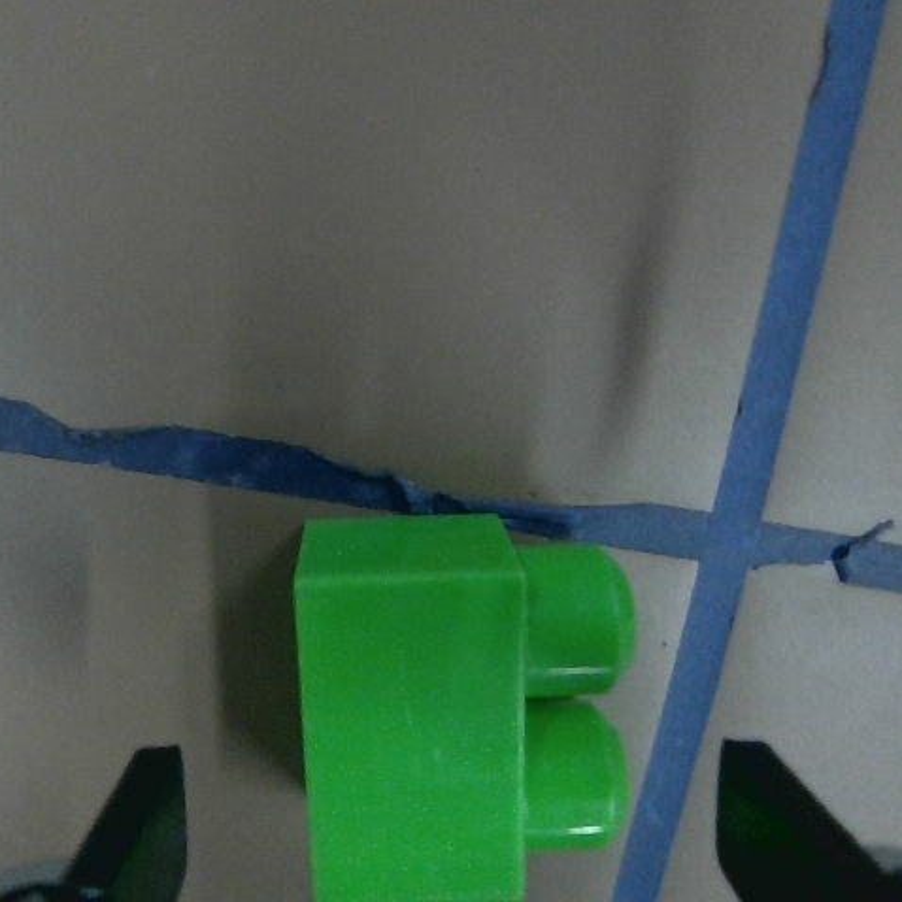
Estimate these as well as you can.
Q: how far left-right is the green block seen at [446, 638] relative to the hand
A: 0.2 cm left
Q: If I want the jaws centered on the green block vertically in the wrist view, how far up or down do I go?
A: 3.1 cm up
